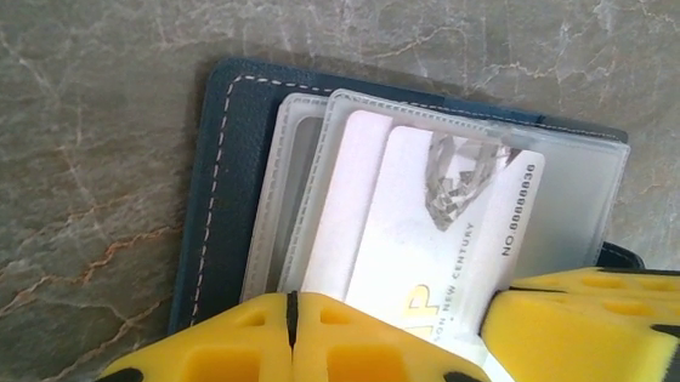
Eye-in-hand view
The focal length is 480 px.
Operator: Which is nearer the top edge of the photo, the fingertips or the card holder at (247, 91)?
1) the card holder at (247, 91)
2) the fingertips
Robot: 1
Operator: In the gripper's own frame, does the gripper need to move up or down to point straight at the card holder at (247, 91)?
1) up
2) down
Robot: 1
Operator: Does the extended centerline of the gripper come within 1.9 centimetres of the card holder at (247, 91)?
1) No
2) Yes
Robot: 1
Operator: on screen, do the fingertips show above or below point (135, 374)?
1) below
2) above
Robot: 2
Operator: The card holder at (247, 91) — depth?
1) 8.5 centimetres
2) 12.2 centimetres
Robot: 1
